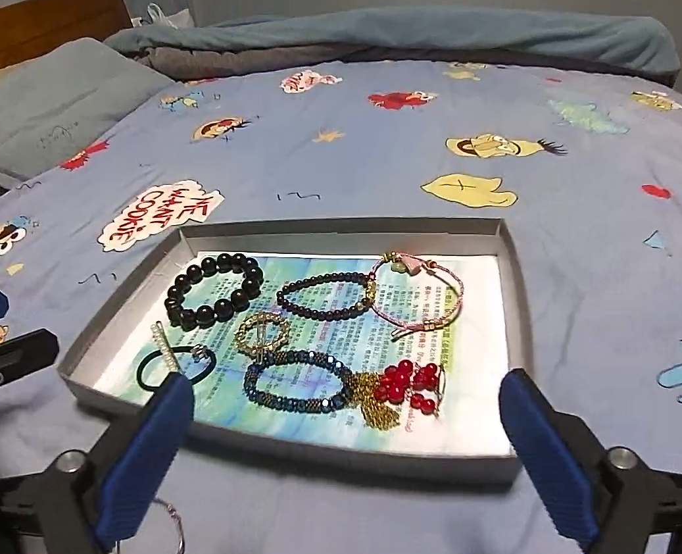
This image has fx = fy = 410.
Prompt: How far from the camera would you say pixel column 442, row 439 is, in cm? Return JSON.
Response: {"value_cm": 19.6}

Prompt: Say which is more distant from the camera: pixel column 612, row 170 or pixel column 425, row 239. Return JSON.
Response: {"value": "pixel column 612, row 170"}

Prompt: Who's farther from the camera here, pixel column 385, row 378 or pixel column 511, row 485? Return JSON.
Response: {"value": "pixel column 385, row 378"}

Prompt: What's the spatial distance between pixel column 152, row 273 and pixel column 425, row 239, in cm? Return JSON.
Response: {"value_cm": 23.8}

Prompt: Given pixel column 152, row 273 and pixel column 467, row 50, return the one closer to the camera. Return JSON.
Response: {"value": "pixel column 152, row 273"}

